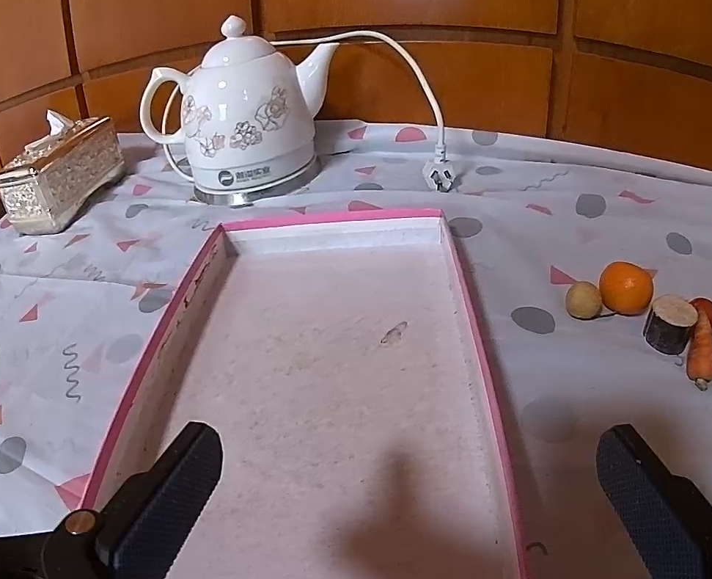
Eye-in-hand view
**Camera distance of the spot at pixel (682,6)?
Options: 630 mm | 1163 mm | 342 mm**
342 mm

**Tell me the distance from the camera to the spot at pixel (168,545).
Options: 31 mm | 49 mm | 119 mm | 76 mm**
76 mm

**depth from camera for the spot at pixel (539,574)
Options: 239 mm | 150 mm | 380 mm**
150 mm

